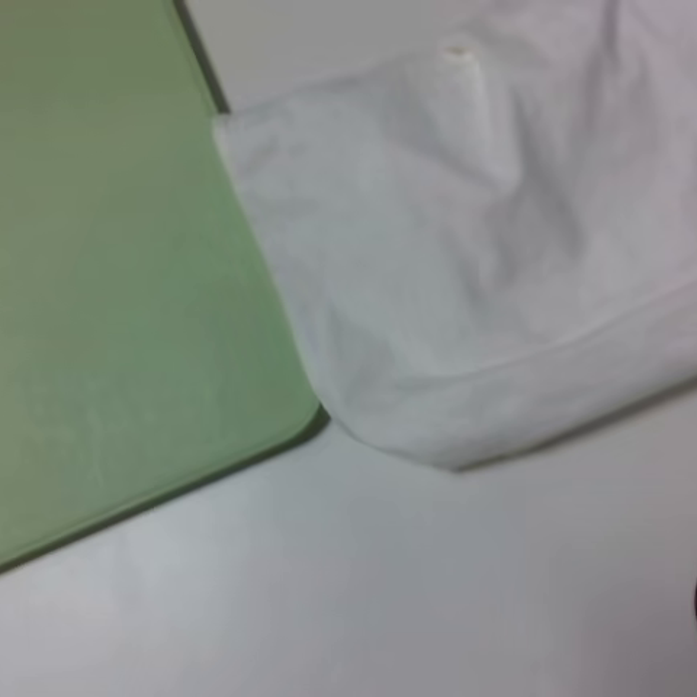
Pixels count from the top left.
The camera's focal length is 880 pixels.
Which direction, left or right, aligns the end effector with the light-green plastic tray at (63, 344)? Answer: Left.
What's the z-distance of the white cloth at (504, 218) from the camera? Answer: 44.9 centimeters.
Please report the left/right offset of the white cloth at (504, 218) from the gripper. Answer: Right: 10.1 centimeters.
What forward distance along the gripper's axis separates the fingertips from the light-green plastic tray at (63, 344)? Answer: 32.8 centimeters.
